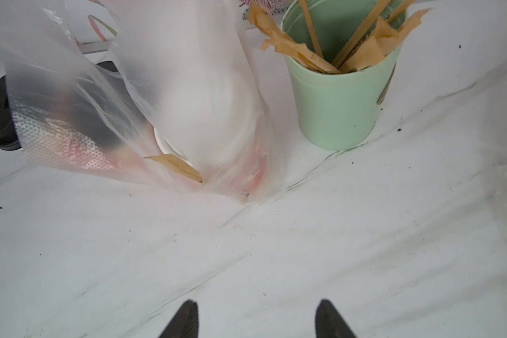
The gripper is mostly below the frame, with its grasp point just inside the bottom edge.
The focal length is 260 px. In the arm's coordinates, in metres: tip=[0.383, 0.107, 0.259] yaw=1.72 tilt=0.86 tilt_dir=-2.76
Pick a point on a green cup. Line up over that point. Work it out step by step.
Green cup: at (339, 106)
Where the gripper would land: (306, 288)
Offset right in the image ≈ 0.049 m
Offset up in the image ≈ 0.155 m
Image right, in the arm's axes = (cos(yaw), sin(yaw)) = (cos(1.72), sin(1.72)) = (-0.149, 0.989)
Image up, in the arm's axes = (-sin(yaw), cos(yaw)) = (-0.989, -0.149)
Move = offset right · image right + offset up · image up = 0.049 · (-0.149, 0.989) + 0.155 · (-0.989, -0.149) = (-0.161, 0.025) m
Goal = tip + move = (0.383, 0.107) + (-0.161, 0.025) = (0.222, 0.132) m
Distance to move = √((-0.161)² + 0.025²) = 0.163 m
Already lined up (within 0.02 m)? 0.163 ≥ 0.02, so no
